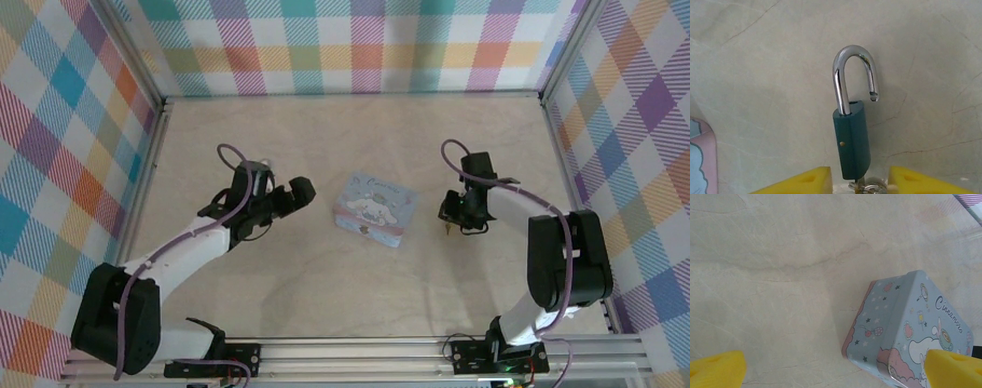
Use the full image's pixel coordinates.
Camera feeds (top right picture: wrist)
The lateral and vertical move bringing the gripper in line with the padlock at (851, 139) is 0.1 in to the left and 0.7 in up.
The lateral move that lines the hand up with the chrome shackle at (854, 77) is 0.1 in to the left.
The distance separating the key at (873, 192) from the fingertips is 0.8 in.
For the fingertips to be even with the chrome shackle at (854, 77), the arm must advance 1.0 in.
